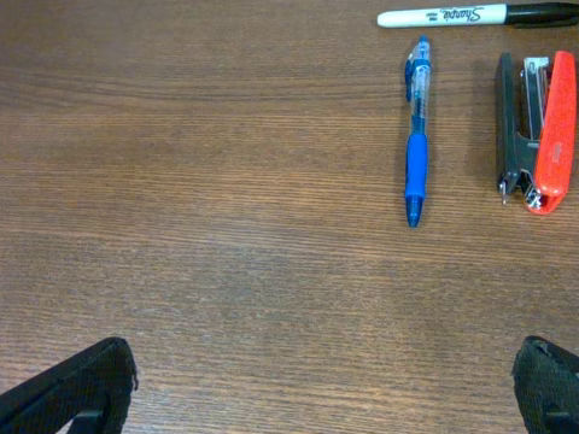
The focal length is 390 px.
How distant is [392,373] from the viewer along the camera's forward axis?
0.565 feet

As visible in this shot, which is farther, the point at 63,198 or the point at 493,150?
the point at 63,198

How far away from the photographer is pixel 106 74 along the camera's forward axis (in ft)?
1.03

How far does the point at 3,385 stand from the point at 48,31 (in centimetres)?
29.4

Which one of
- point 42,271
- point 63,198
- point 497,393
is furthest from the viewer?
point 63,198

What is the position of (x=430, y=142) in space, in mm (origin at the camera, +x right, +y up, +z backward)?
(83, 44, -225)

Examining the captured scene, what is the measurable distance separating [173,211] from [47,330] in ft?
0.29

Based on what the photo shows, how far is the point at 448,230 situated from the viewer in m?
0.20

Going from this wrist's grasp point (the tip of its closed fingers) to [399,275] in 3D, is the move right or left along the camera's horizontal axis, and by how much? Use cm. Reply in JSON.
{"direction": "right", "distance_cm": 4.7}

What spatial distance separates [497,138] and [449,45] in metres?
0.09

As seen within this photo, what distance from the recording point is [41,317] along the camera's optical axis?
0.23 metres

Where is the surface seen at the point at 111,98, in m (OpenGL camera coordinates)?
(-0.130, 0.087, -0.301)

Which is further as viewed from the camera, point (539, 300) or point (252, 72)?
point (252, 72)

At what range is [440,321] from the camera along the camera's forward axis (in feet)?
0.58

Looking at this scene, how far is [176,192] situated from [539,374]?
0.698ft

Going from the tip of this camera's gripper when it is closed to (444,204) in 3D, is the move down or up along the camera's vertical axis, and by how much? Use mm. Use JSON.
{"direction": "up", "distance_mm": 41}

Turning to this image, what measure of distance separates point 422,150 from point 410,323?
0.09 metres

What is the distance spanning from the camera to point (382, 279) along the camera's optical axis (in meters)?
0.19

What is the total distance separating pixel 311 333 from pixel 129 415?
93mm

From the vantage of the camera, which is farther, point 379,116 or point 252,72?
point 252,72

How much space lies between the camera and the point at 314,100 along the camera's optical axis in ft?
0.85

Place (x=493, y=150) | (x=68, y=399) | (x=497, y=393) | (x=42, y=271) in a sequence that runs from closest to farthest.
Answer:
(x=68, y=399)
(x=497, y=393)
(x=493, y=150)
(x=42, y=271)

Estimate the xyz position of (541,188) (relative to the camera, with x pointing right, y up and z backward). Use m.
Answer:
(0.120, 0.014, -0.175)

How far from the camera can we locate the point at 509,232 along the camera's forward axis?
19.0 centimetres

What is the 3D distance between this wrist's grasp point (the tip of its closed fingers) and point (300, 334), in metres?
0.10

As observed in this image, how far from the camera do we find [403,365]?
0.566ft

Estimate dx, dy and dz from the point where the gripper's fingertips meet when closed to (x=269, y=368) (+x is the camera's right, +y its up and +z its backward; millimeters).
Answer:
(-18, -37, -91)
